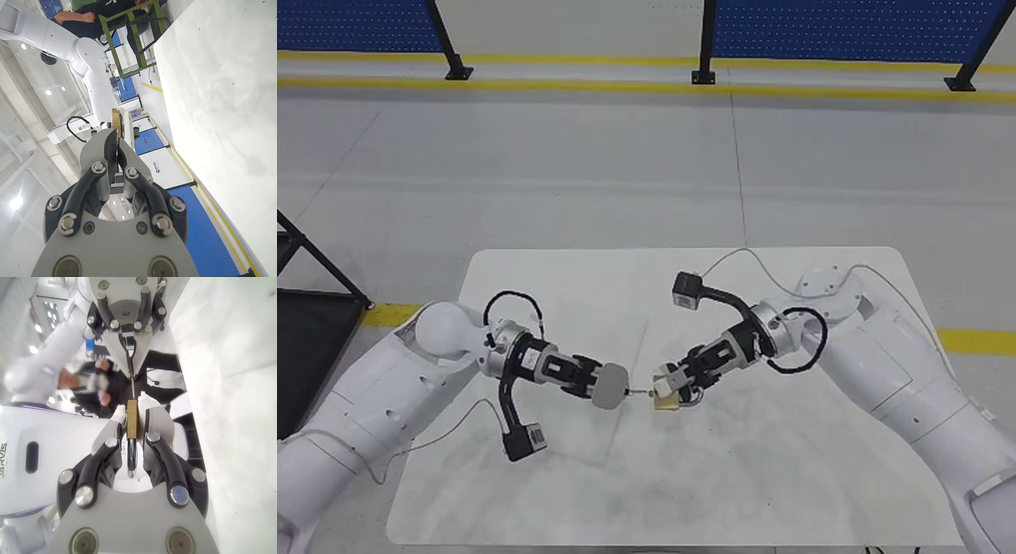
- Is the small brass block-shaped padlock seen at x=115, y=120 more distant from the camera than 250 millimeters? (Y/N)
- N
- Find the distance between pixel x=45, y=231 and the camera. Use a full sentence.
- Looking through the camera, pixel x=45, y=231 is about 54 millimeters away.
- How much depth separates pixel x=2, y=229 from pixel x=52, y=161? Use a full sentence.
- The front-to-back separation from pixel x=2, y=229 back to pixel x=52, y=161 is 1795 millimeters.
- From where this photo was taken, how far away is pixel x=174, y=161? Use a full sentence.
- Looking through the camera, pixel x=174, y=161 is about 3265 millimeters away.
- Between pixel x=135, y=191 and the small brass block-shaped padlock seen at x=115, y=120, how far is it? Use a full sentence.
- The distance of the small brass block-shaped padlock seen at x=115, y=120 from pixel x=135, y=191 is about 100 millimeters.
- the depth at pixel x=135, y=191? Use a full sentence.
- The camera is separated from pixel x=135, y=191 by 82 millimeters.
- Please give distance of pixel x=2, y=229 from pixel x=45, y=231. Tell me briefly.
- Straight-line distance, pixel x=2, y=229 to pixel x=45, y=231: 3686 millimeters.
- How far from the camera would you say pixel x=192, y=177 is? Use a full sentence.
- From the lens, pixel x=192, y=177 is about 2681 millimeters away.
